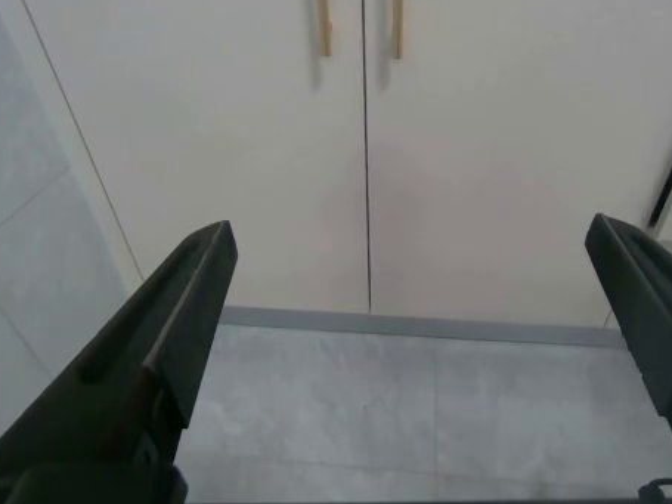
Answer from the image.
Which is further off, pixel x=62, y=96 or pixel x=468, y=417?
pixel x=468, y=417
Which is nearest the camera out of pixel x=566, y=116 and pixel x=458, y=315?
pixel x=566, y=116
Taking 30 cm as the threshold, is the grey floor near x=395, y=419 beyond it from the camera?
yep
Checking: how far is pixel x=95, y=184 from my camera right now?
about 75.5 cm
Are the camera and pixel x=338, y=99 separated by more than 120 cm?
nope
